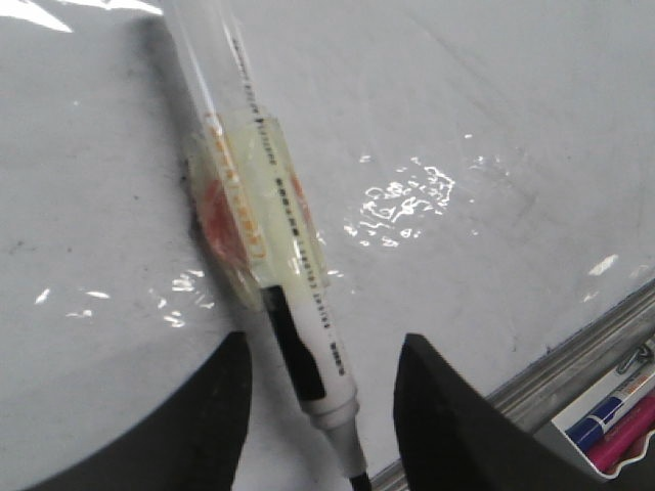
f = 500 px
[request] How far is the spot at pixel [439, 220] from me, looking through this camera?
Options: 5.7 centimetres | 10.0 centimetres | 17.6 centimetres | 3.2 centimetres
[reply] 17.6 centimetres
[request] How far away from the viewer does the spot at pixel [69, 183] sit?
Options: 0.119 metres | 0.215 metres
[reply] 0.119 metres
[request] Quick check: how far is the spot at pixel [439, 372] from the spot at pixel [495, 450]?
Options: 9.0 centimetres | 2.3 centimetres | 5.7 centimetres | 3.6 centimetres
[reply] 2.3 centimetres
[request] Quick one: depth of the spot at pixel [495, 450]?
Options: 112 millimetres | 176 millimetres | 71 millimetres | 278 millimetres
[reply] 71 millimetres
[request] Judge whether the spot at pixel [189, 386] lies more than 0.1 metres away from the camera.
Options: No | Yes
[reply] No
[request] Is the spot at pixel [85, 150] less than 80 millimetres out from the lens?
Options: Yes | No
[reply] No
